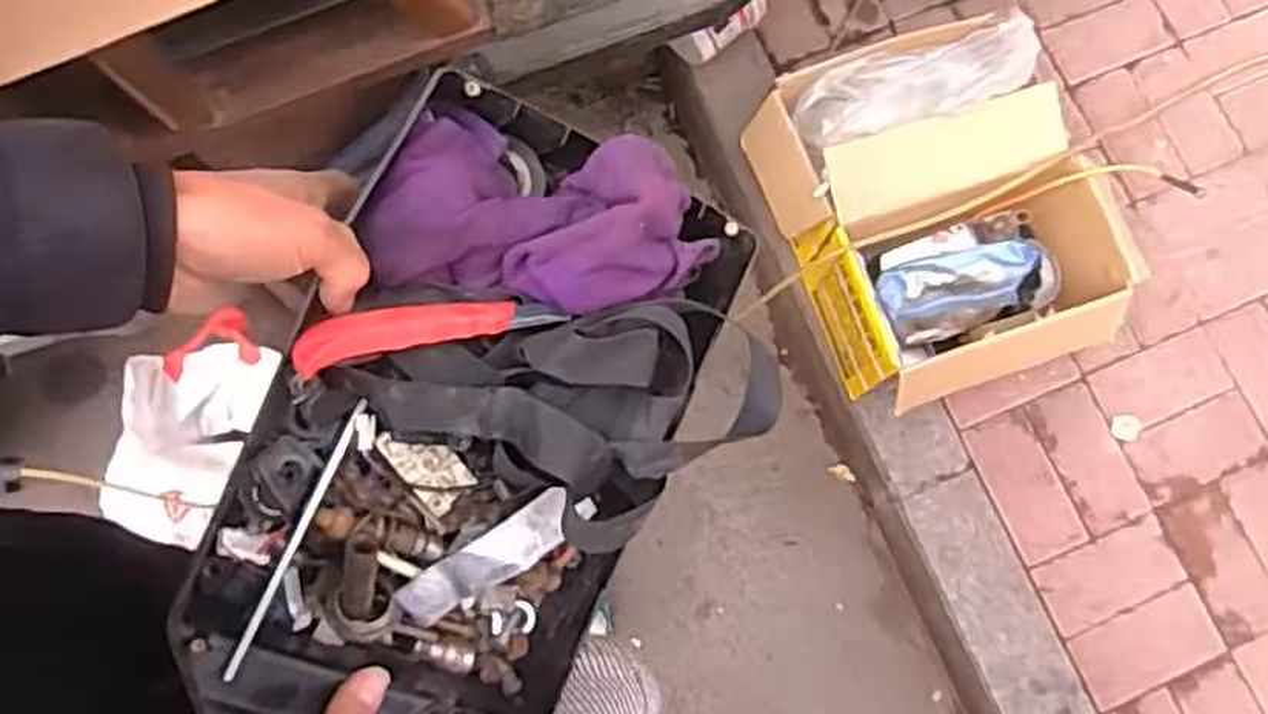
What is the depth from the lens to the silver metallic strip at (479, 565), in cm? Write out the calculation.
Edges: (399, 609), (566, 500)
True size across the line of sight ≈ 11.5 cm
Size in pixels = sqrt((566 - 399)^2 + (609 - 500)^2) = 199 px
Focal length ≈ 940 px
Distance = focal length * true size / size in pixels = 940 * 11.5 / 199 = 54.3 cm
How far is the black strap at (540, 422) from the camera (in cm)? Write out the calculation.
Edges: (385, 426), (766, 349)
True size across the line of sight ≈ 20.4 cm
Size in pixels = sqrt((766 - 385)^2 + (426 - 349)^2) = 389 px
Distance = focal length * true size / size in pixels = 940 * 20.4 / 389 = 49.3 cm
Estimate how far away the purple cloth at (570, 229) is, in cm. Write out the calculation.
Edges: (368, 198), (719, 251)
True size across the line of sight ≈ 19.4 cm
Size in pixels = sqrt((719 - 368)^2 + (251 - 198)^2) = 355 px
Distance = focal length * true size / size in pixels = 940 * 19.4 / 355 = 51.4 cm
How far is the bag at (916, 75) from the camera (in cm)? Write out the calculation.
Edges: (793, 124), (1041, 45)
True size across the line of sight ≈ 32.5 cm
Size in pixels = sqrt((1041 - 793)^2 + (124 - 45)^2) = 260 px
Distance = focal length * true size / size in pixels = 940 * 32.5 / 260 = 117.5 cm
